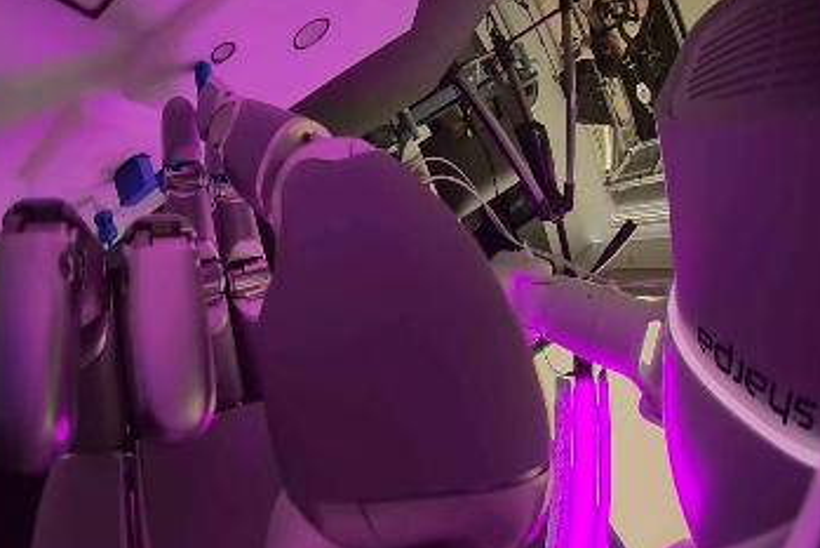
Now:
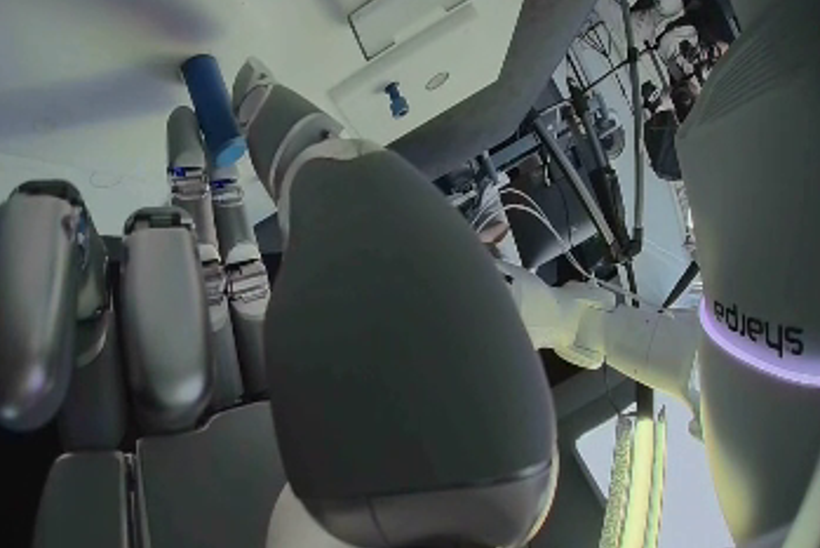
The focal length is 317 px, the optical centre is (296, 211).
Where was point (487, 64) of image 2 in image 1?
[396, 6]
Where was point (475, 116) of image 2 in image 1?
[385, 75]
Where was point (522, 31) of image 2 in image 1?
out of view
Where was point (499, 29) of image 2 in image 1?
out of view
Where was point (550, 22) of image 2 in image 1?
out of view
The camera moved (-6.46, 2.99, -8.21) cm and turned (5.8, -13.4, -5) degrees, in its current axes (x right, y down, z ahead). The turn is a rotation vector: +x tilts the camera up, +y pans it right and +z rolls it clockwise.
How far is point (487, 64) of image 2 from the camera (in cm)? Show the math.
Same point in image 1: (396, 6)
Lens distortion: too large to triangulate
Depth ~ 25.6 cm
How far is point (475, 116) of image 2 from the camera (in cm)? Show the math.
Same point in image 1: (385, 75)
Lens distortion: too large to triangulate
Depth ~ 38.8 cm
